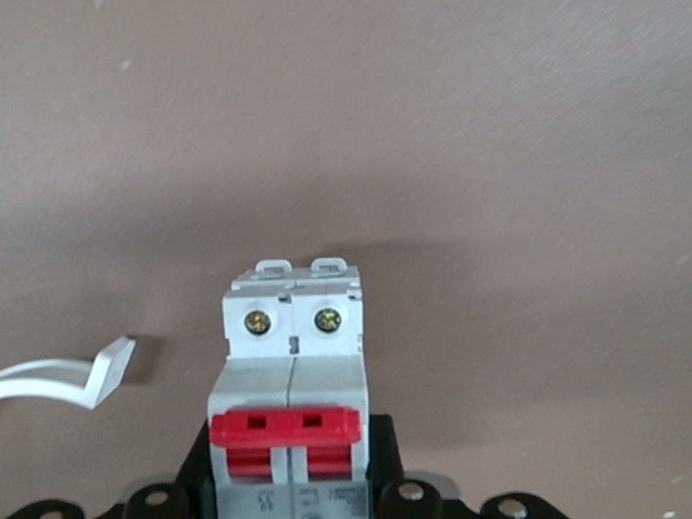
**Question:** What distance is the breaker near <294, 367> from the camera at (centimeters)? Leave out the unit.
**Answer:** 14.2

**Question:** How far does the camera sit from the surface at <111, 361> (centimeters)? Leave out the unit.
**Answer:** 20.7

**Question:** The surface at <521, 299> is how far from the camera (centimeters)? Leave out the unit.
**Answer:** 20.9

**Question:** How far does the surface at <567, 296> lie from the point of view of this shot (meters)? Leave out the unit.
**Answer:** 0.208

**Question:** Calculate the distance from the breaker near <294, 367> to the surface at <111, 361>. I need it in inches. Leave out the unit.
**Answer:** 3.8

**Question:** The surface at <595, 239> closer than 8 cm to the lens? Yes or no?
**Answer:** no

